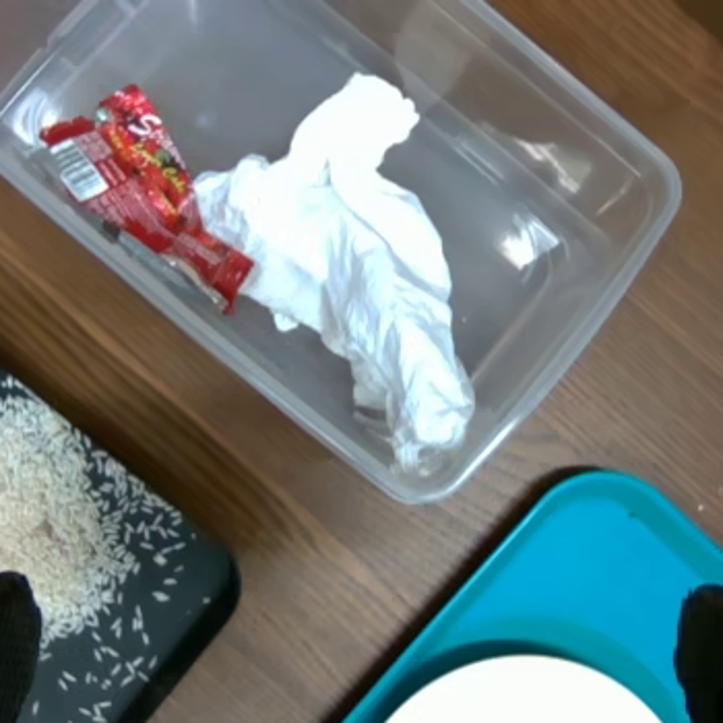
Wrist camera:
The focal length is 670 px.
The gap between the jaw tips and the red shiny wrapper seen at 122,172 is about 304 millimetres.
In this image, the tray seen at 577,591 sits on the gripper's right.
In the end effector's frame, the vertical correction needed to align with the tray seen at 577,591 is 198 millimetres down.
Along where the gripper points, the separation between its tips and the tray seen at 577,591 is 208 millimetres.
